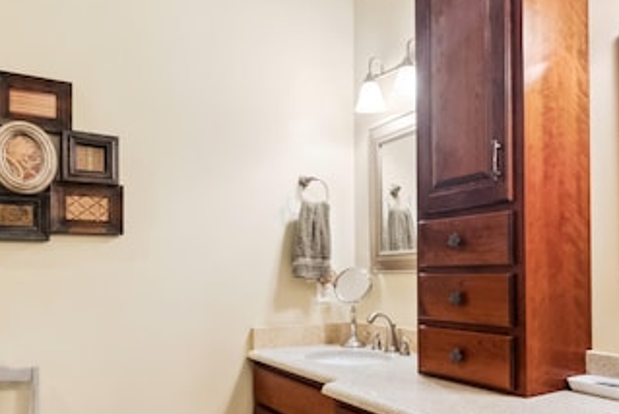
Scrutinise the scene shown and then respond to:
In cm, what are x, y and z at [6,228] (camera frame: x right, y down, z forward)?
(-105, 10, 198)

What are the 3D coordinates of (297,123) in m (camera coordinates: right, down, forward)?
(-0.03, -0.39, 2.60)

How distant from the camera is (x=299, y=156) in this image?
2581mm

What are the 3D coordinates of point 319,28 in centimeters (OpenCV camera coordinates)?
(8, -88, 272)

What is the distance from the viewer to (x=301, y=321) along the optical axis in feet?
8.14

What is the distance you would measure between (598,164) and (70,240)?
1895mm

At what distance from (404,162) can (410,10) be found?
681 millimetres

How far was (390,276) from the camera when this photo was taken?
7.68 feet

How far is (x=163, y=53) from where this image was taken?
2.35m

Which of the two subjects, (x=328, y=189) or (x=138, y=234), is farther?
(x=328, y=189)

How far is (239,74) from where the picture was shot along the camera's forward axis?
2.50 metres

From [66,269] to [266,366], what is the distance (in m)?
0.85

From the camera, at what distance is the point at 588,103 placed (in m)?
1.49

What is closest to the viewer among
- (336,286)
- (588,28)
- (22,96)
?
(588,28)

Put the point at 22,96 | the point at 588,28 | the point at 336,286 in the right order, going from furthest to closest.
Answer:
the point at 336,286 → the point at 22,96 → the point at 588,28

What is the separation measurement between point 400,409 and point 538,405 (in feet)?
1.18

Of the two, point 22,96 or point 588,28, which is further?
point 22,96

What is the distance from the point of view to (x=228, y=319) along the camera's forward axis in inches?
91.1

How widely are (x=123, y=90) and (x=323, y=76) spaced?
95 centimetres

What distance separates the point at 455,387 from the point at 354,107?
1.71 meters

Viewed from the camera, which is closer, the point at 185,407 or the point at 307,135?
the point at 185,407

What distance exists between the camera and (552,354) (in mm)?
1301

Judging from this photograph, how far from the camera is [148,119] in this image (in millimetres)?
2285
